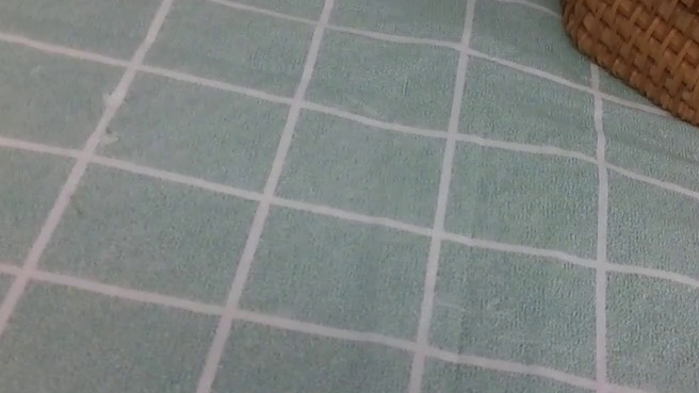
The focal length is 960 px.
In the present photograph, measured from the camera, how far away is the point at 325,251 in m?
0.259

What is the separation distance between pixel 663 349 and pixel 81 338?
148 mm

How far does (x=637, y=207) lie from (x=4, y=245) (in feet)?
0.582

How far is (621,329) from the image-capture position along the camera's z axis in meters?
0.255

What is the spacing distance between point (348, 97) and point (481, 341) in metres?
0.096

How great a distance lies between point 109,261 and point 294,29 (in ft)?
0.371

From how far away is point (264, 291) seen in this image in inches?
9.73

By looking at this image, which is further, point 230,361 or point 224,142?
point 224,142

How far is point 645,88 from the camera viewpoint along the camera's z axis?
32.7cm

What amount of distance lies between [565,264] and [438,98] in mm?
74

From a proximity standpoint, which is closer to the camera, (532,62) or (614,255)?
(614,255)

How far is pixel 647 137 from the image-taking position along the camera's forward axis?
0.314 metres

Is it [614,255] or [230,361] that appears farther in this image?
[614,255]

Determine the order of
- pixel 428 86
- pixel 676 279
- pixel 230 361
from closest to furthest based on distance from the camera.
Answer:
pixel 230 361, pixel 676 279, pixel 428 86

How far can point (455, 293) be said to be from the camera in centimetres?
25.6

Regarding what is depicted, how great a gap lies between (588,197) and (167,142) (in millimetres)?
125

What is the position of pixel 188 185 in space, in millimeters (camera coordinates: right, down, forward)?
(-43, -3, 268)

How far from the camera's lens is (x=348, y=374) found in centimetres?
23.3

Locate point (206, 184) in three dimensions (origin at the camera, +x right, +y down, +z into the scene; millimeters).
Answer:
(-39, -3, 269)

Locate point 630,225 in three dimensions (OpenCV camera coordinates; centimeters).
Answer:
(8.5, 0.9, 28.4)

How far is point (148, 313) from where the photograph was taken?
238 mm

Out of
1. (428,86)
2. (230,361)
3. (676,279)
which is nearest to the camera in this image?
(230,361)

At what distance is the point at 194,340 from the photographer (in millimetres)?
234
